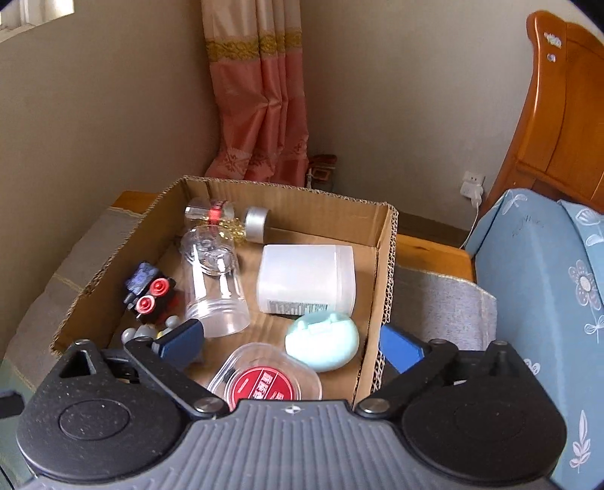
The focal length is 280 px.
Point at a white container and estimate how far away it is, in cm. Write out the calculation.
Location: (301, 279)
Opposite edges: (258, 278), (355, 281)
Size in the image = √((355 − 258)² + (281 − 278)²) = 97 px
Actual size ≈ 8.0 cm
Distance from the camera = focal length × actual size / size in the image = 280 × 8.0 / 97 = 23.1 cm
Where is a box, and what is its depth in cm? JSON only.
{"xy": [302, 215], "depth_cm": 30.6}
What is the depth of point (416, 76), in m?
0.680
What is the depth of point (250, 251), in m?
0.308
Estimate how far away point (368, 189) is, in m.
1.055
